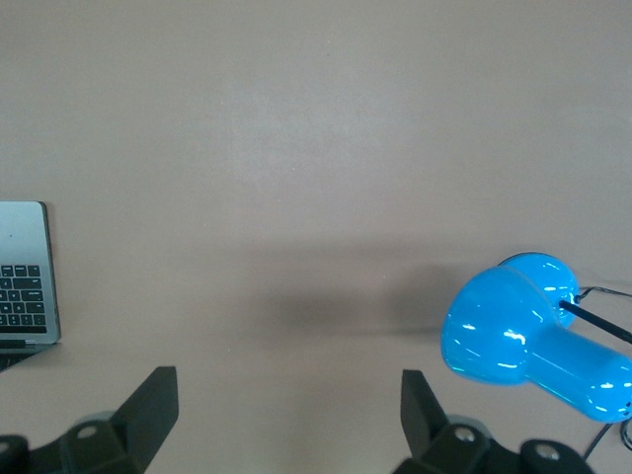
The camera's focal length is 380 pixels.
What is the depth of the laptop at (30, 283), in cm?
55.0
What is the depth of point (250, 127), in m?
0.526
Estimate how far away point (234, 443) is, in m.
0.599
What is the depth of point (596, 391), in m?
0.271
